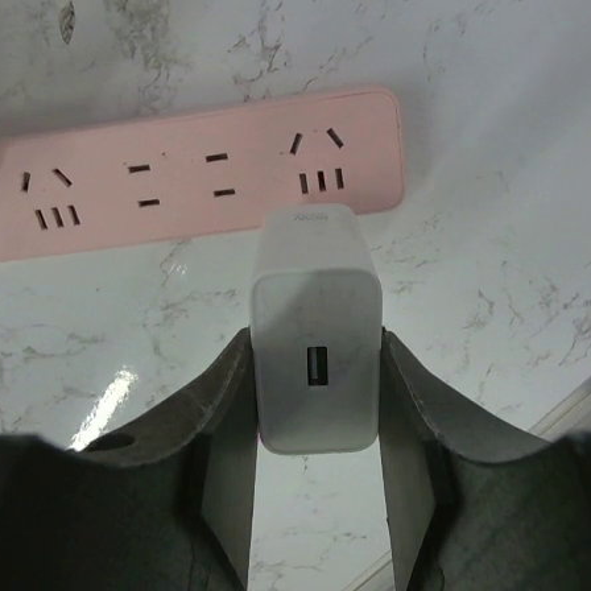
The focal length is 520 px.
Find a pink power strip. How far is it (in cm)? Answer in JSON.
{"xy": [198, 174], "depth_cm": 18.2}
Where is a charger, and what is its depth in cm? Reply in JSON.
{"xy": [315, 297], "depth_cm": 12.3}
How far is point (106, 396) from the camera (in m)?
0.260
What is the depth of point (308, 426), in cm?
13.6
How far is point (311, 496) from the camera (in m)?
0.292
